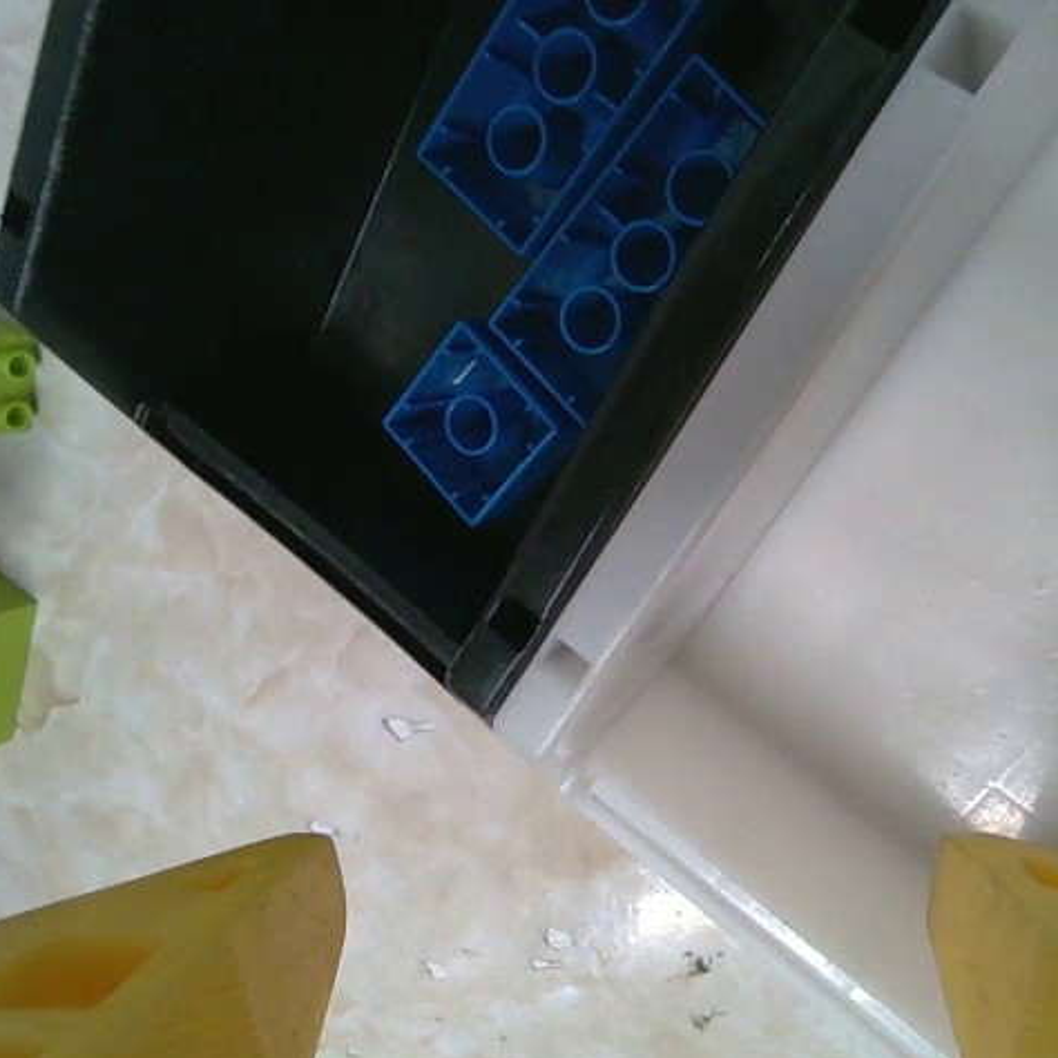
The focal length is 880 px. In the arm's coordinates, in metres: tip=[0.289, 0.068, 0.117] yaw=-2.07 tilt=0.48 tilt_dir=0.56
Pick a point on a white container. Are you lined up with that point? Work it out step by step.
White container: at (851, 641)
Where the gripper would land: (836, 610)
Offset right in the image ~ 0.004 m
Offset up in the image ~ -0.007 m
Image right, in the arm's axes = (cos(yaw), sin(yaw)) = (cos(-2.07), sin(-2.07)) = (-0.479, -0.878)
Image up, in the arm's axes = (-sin(yaw), cos(yaw)) = (0.878, -0.479)
Move = offset right * image right + offset up * image up = 0.004 * (-0.479, -0.878) + (-0.007) * (0.878, -0.479) = (-0.008, 0.000) m
Target = tip + move = (0.289, 0.068) + (-0.008, 0.000) = (0.281, 0.068) m
Distance to move = sqrt((-0.008)**2 + 0.000**2) = 0.008 m
Lined up (within 0.02 m)? 0.008 < 0.02, so yes
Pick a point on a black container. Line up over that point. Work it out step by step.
Black container: at (233, 244)
Where the gripper would land: (836, 610)
Offset right in the image ~ -0.114 m
Offset up in the image ~ 0.076 m
Image right, in the arm's axes = (cos(yaw), sin(yaw)) = (cos(-2.07), sin(-2.07)) = (-0.479, -0.878)
Image up, in the arm's axes = (-sin(yaw), cos(yaw)) = (0.878, -0.479)
Move = offset right * image right + offset up * image up = -0.114 * (-0.479, -0.878) + 0.076 * (0.878, -0.479) = (0.121, 0.064) m
Target = tip + move = (0.289, 0.068) + (0.121, 0.064) = (0.410, 0.132) m
Distance to move = sqrt(0.121**2 + 0.064**2) = 0.137 m
Lined up already (within 0.02 m)? 0.137 >= 0.02, so no
